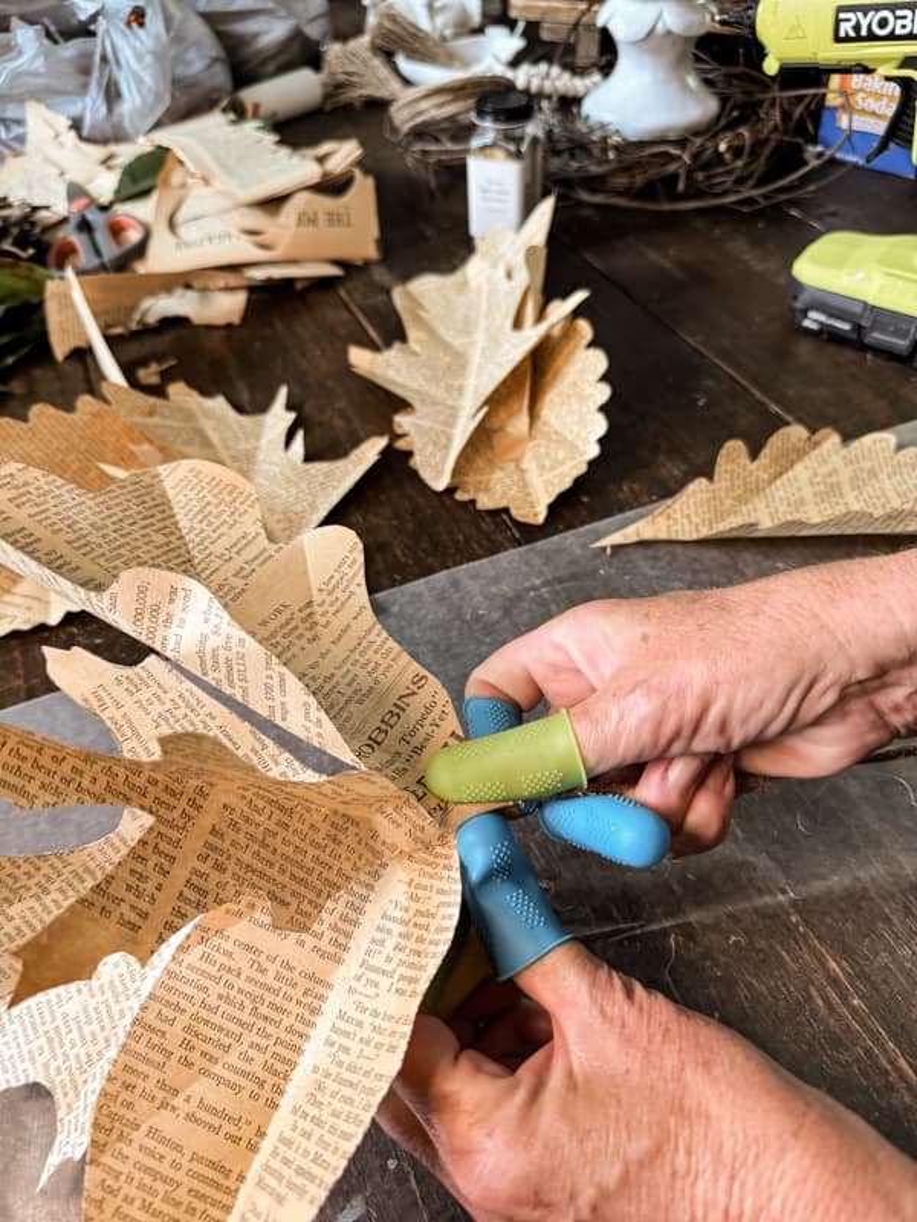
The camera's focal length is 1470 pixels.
What size is the glass jar with label along its longest edge? Use inches.
3.2 inches
To grasp the glass jar with label, what opening width is needed? Use inches.
1.7 inches
More than 0.4 inches wide: is that true of the green silicone finger protector at (511, 764)? (Y/N)
Y
The glass jar with label at (503, 162) is how far from the green silicone finger protector at (511, 764)? Use inches.
18.8 inches
depth from camera for the green silicone finger protector at (511, 764)
Use inches.
19.4 inches
